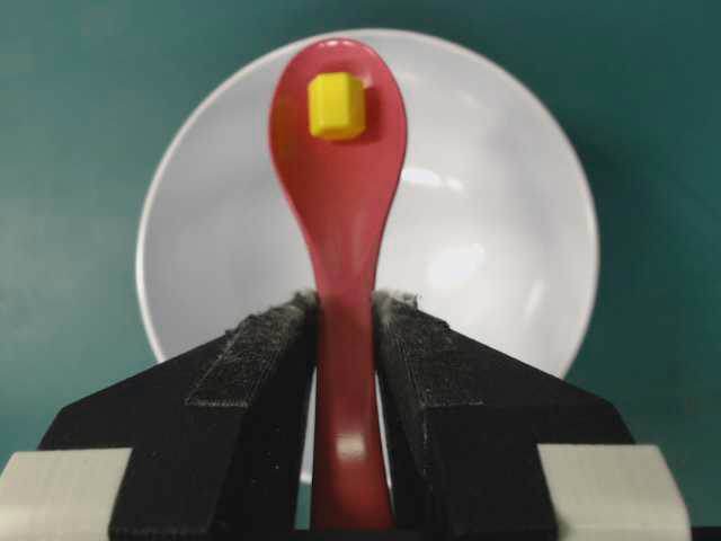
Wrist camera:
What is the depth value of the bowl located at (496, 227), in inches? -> 11.2 inches.
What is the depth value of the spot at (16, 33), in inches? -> 13.7 inches.
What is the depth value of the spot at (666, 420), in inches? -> 11.4 inches.
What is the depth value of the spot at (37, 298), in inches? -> 13.1 inches.
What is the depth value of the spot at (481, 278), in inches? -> 11.3 inches.
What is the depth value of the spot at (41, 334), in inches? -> 13.0 inches.
